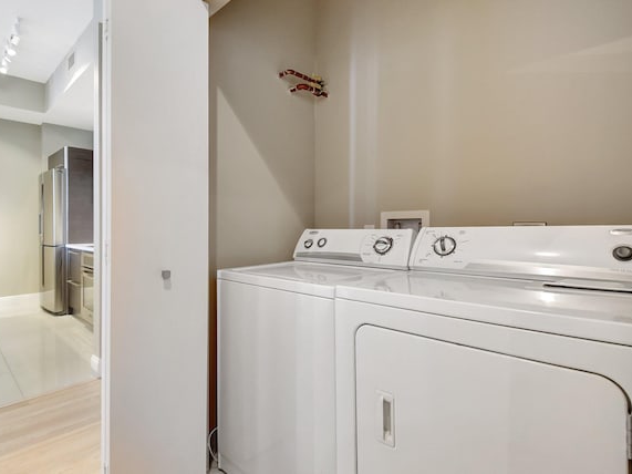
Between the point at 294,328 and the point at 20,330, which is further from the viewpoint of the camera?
the point at 20,330

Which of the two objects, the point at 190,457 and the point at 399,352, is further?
the point at 190,457

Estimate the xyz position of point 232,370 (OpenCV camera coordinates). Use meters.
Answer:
(-0.34, 0.54, 1.36)

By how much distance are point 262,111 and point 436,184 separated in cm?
95

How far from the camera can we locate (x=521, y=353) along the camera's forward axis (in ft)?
2.23

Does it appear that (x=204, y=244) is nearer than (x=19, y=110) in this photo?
Yes

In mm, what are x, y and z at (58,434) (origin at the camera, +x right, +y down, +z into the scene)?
(-1326, 1015, 1681)

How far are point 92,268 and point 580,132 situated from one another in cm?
386

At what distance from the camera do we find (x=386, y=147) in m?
1.81

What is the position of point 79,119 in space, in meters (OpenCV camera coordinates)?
(-3.06, -1.52, 4.23)

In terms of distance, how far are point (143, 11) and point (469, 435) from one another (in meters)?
1.61

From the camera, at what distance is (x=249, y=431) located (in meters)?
1.28

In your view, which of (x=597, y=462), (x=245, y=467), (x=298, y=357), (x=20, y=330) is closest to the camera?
(x=597, y=462)

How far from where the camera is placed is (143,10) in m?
1.17

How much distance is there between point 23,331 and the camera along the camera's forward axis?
3.30 metres

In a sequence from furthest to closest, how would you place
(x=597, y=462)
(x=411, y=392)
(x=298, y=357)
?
1. (x=298, y=357)
2. (x=411, y=392)
3. (x=597, y=462)

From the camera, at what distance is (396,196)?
177cm

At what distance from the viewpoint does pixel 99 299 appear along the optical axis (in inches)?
95.8

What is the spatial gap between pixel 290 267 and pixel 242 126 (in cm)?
73

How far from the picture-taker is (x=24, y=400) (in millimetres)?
1993

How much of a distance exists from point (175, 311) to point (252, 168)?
79cm

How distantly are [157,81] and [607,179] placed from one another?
1.67 meters

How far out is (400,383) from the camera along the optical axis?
0.84 m
